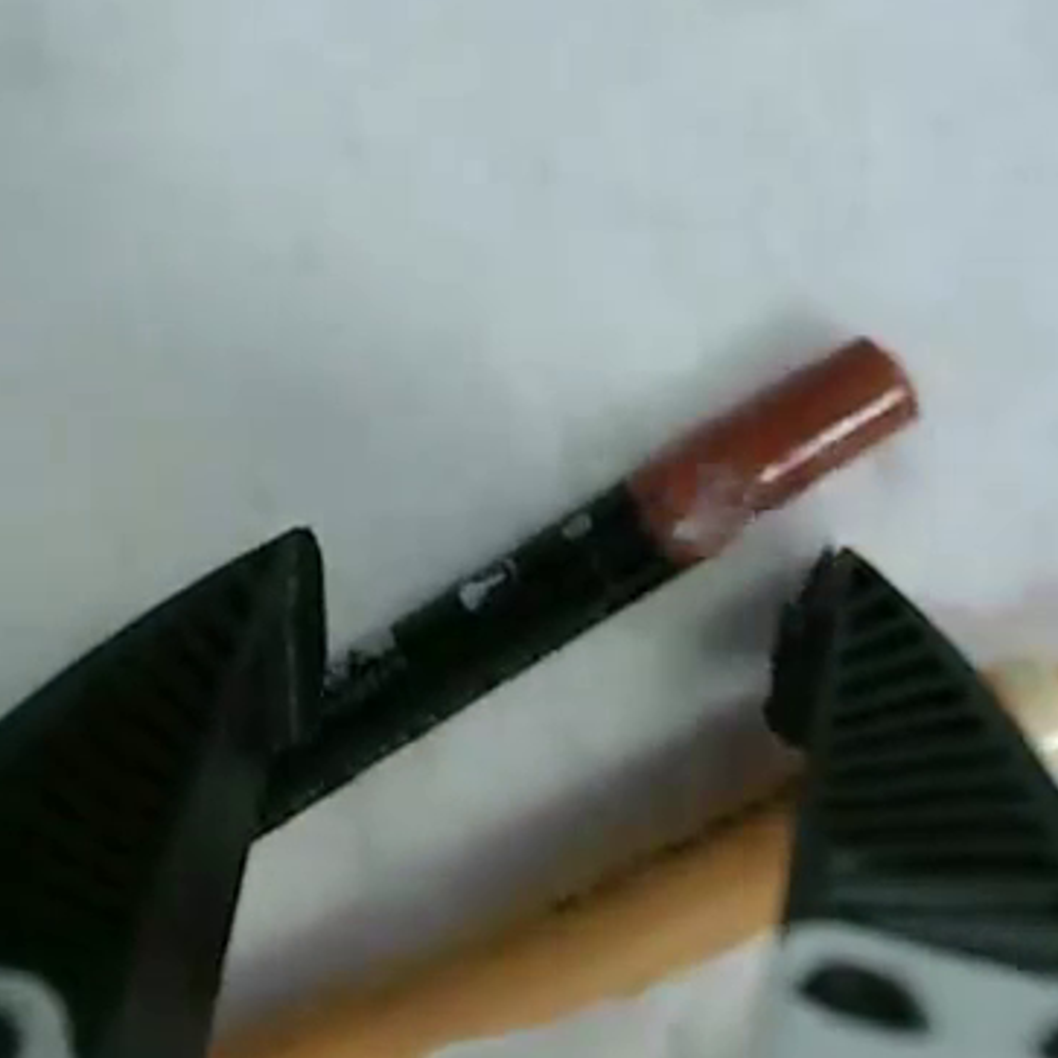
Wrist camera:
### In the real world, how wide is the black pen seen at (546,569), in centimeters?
1.1 cm

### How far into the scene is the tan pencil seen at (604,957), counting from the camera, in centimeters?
13.7 cm

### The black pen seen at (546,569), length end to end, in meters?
0.076 m

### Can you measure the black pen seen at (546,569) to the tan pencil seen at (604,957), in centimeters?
4.0 cm

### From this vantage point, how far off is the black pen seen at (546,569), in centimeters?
14.0 cm

